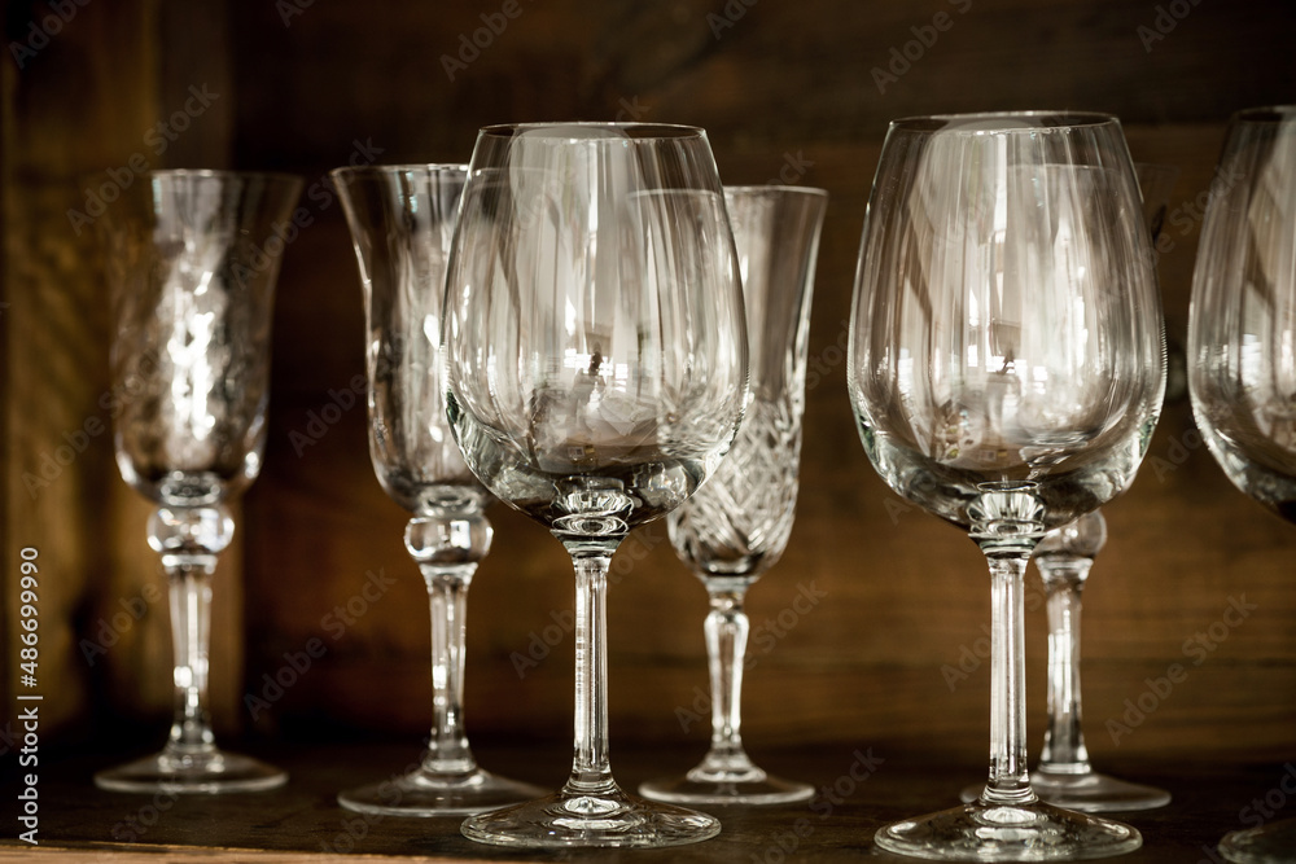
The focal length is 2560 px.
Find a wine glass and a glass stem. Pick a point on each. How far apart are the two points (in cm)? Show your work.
Wine glass: pixel (592, 387), depth: about 68.6 cm
Glass stem: pixel (449, 610), depth: about 81.7 cm
Offset in the image plane: about 8.4 cm
Depth offset = 81.7 - 68.6 = 13.1 cm
Straight-line distance = sqrt(offset in the image plane^2 + depth offset^2) = sqrt(8.4^2 + 13.1^2) = 15.6 cm
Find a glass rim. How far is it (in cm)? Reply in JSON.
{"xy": [1020, 117], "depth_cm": 68.5}
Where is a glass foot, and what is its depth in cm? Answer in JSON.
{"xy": [591, 823], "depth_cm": 69.9}
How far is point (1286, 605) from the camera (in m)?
0.851
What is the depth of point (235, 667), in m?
0.963
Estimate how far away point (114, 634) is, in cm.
93.9
